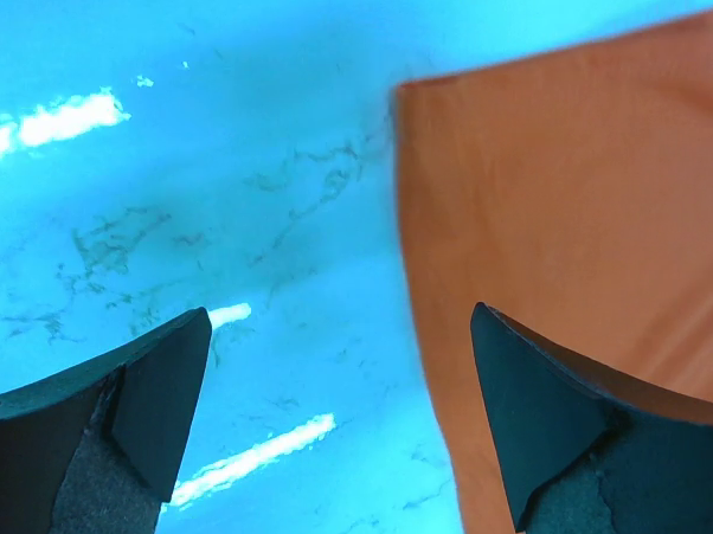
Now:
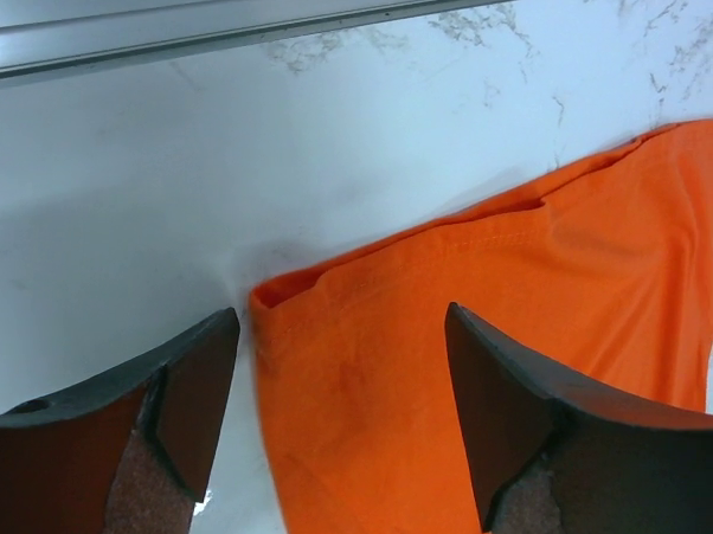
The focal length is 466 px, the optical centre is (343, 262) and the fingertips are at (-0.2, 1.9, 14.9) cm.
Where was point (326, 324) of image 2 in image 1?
[463, 127]
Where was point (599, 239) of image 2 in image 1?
out of view
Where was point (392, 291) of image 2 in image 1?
[532, 111]
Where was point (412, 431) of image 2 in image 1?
[543, 265]
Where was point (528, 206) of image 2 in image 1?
[692, 30]
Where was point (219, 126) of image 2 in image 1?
out of view
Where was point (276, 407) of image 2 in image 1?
[413, 197]
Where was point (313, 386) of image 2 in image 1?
[449, 188]
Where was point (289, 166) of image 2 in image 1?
out of view
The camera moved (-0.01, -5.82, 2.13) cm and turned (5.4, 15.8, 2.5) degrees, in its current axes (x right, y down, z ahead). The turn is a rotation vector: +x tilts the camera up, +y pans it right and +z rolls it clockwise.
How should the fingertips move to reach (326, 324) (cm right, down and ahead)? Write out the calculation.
Same point in image 1: (463, 127)
Lens distortion: small
Without the rotation = (463, 127) rotated by (-5.4, -15.8, -2.5) degrees = (326, 175)
Disparity in y = 175 − 324 = -149 px
Pixels from centre = 175 − 262 = -87 px
Depth = (focal length × move down − pixels from centre × move ahead) ÷ disparity = (466 × (-5.82) − (-87) × 2.13) ÷ (-149) = (-2712.12 − (-185.31)) ÷ (-149) = -2526.81 ÷ (-149) = 17.0 cm
Right of the camera = (x − centre x) × depth ÷ focal length = (326 − 343) × 17.0 ÷ 466 = -0.6 cm
Down from the camera = (y − centre y) × depth ÷ focal length = (324 − 262) × 17.0 ÷ 466 = 2.3 cm
From the fingertips = (right, down, depth) − fingertips = (-0.6, 2.3, 17.0) − (-0.2, 1.9, 14.9) = (-0.4, 0.4, 2.1) cm
Between the fingers? maybe
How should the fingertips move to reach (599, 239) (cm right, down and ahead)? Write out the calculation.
Same point in image 1: out of view, so can't triangulate
Depth by eye ≈ 27.4 cm
Right of the camera ≈ 15.3 cm
Down from the camera ≈ -1.4 cm
From the fingertips = (right, down, depth) − fingertips = (15.3, -1.4, 27.4) − (-0.2, 1.9, 14.9) = (15.5, -3.3, 12.5) cm
Between the fingers? no
